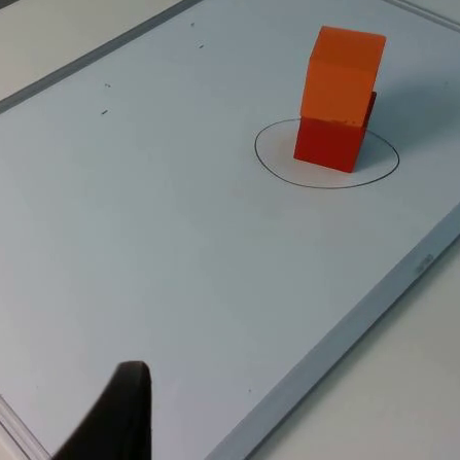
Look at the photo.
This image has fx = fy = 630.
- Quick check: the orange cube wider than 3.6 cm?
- yes
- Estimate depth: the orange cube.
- 46.3 cm
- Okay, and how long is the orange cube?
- 6.8 cm
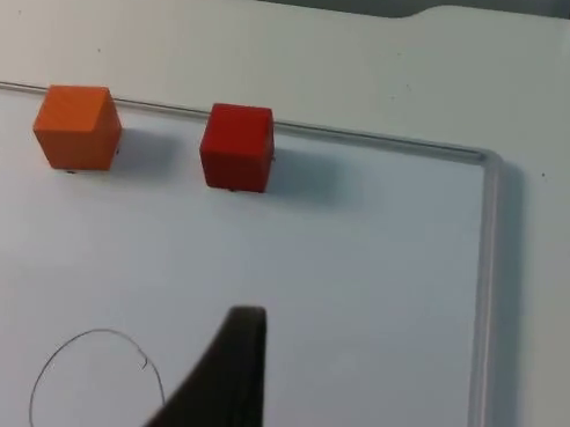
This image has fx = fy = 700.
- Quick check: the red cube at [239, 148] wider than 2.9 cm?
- yes
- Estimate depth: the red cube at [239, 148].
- 53.5 cm
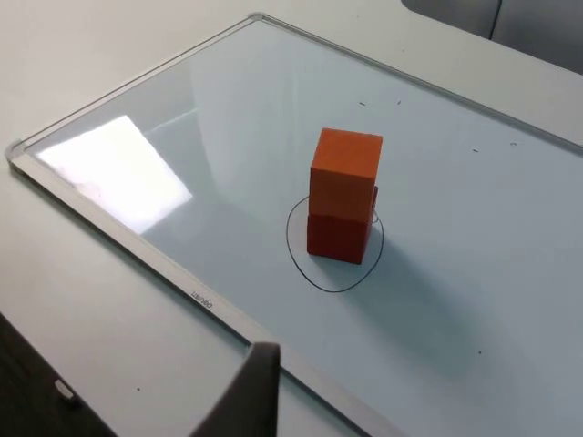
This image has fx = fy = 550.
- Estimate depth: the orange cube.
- 40.8 cm
